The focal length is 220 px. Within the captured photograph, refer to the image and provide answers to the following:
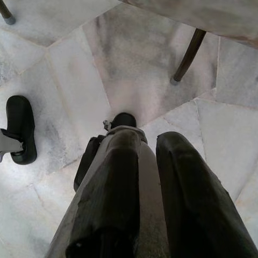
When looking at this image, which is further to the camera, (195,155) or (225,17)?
(225,17)

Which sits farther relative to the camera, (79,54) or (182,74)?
(79,54)

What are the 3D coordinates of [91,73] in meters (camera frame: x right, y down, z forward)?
(-0.105, -0.155, 0.602)

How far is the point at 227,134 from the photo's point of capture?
61.8 centimetres

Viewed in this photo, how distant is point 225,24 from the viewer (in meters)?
0.28

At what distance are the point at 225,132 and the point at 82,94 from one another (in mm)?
427

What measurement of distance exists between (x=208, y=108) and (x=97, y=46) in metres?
0.36

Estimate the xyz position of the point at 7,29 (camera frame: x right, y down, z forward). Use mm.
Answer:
(-334, -274, 586)

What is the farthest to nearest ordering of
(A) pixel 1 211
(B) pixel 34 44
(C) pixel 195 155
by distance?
(A) pixel 1 211 > (B) pixel 34 44 > (C) pixel 195 155

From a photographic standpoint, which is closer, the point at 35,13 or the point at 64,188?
the point at 35,13

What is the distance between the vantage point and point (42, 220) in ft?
2.21

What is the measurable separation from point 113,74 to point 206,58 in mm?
261

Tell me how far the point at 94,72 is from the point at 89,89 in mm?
50

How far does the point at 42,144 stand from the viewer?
0.64 meters

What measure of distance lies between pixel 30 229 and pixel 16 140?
0.32 meters

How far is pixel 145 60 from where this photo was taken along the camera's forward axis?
591mm

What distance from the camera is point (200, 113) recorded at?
610 millimetres

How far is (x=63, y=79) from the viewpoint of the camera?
606 millimetres

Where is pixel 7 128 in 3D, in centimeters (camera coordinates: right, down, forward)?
(-33.4, -0.1, 59.0)

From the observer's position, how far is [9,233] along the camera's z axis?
26.98 inches

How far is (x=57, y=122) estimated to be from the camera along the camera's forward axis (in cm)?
62.8

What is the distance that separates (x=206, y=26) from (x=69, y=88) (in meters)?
0.42

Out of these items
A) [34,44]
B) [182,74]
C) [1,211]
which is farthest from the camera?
[1,211]
